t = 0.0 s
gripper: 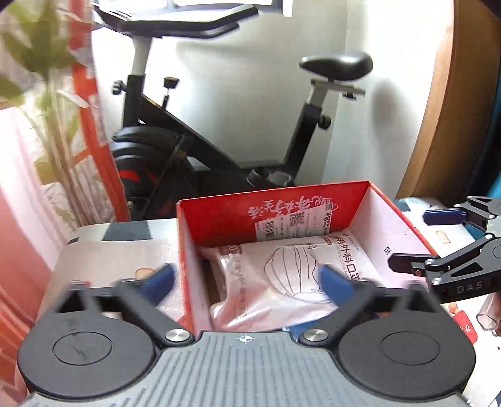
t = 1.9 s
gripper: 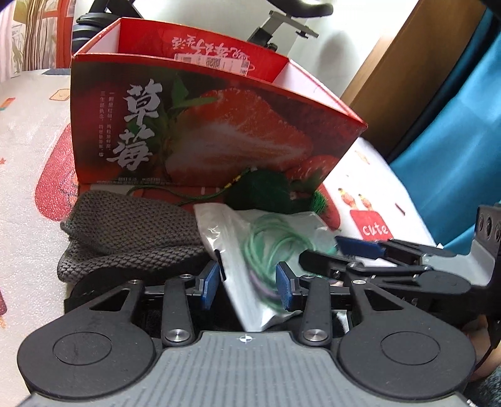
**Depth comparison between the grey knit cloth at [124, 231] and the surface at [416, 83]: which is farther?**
The surface at [416, 83] lies farther out.

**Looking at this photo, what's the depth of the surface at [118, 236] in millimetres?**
Estimated at 152 mm.

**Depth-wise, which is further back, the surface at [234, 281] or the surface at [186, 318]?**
That's the surface at [234, 281].

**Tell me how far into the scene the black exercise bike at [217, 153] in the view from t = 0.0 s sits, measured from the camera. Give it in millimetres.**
That's 772 mm.

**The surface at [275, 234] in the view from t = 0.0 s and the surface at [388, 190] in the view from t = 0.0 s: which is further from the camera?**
The surface at [388, 190] in the view from t = 0.0 s, by depth.

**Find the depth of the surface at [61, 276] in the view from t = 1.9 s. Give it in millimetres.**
Depth: 118 mm.

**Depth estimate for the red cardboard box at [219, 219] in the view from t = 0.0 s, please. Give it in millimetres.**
Looks like 313 mm.

